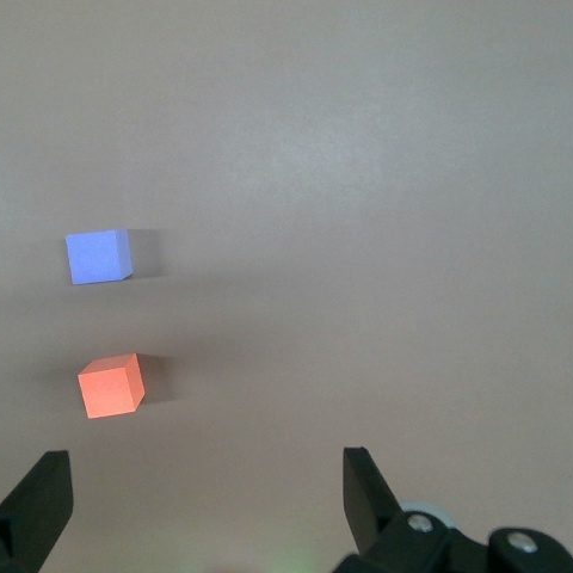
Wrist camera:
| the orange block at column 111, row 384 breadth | 8 centimeters. |
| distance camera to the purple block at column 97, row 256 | 55 centimeters. |
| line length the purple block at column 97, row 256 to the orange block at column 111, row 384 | 16 centimeters. |
